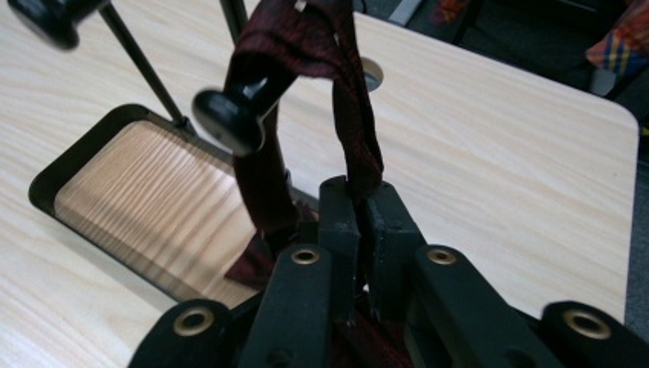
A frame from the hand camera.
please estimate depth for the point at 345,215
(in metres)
Approx. 0.09 m

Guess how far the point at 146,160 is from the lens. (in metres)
Approx. 0.26 m

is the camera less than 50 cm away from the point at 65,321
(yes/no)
Yes

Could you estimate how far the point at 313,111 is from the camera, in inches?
Approx. 12 in

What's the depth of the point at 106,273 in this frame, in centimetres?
Approx. 23 cm

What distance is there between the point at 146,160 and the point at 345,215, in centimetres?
Approx. 23 cm

